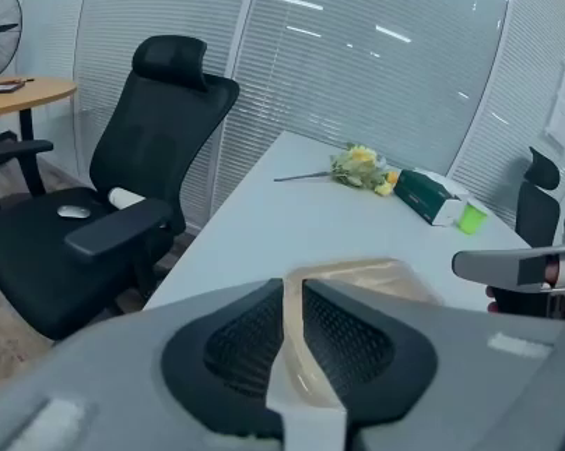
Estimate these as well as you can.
How far is pixel (x=204, y=194) from me, looking through this camera?
[A] 1.039 m
[B] 0.625 m
[A] 1.039 m
Tell me the distance from the camera to pixel (x=341, y=267).
[A] 0.041 m
[B] 0.071 m
[C] 0.124 m
[D] 0.215 m
[D] 0.215 m
Determine whether pixel (x=256, y=300) or pixel (x=167, y=50) is closer to the camera.
[A] pixel (x=167, y=50)
[B] pixel (x=256, y=300)
[B] pixel (x=256, y=300)
Give me the depth of pixel (x=119, y=245).
[A] 0.311 m
[B] 0.502 m
[A] 0.311 m
between pixel (x=354, y=203) and pixel (x=473, y=176) which is further from camera
[A] pixel (x=354, y=203)
[B] pixel (x=473, y=176)
[B] pixel (x=473, y=176)
